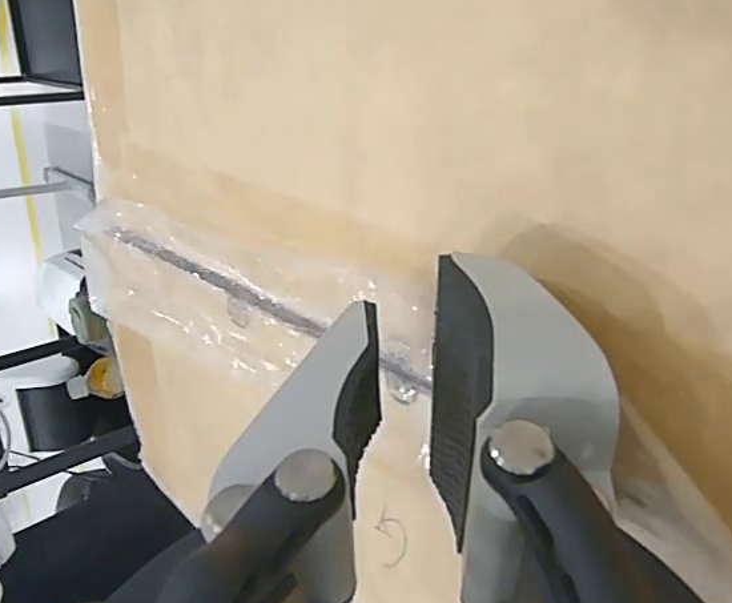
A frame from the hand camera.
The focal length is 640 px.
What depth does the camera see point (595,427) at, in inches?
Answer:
3.4 inches
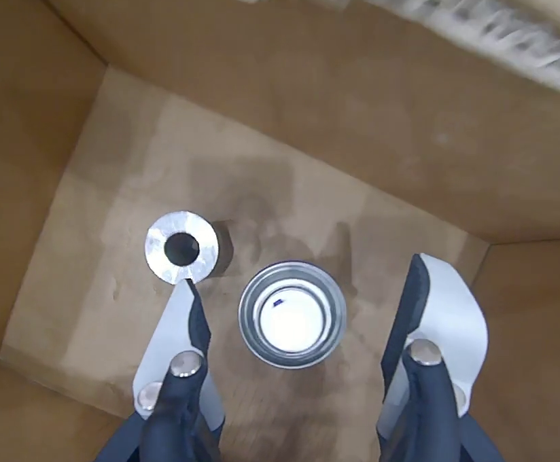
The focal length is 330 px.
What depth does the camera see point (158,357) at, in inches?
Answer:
3.7 inches
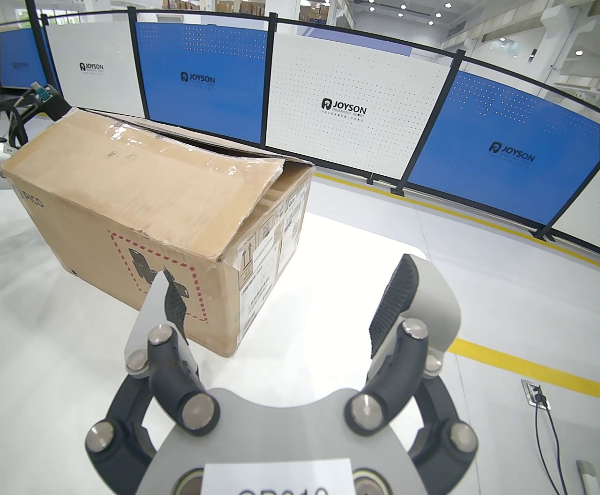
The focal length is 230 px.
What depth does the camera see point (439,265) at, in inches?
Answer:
58.8 inches
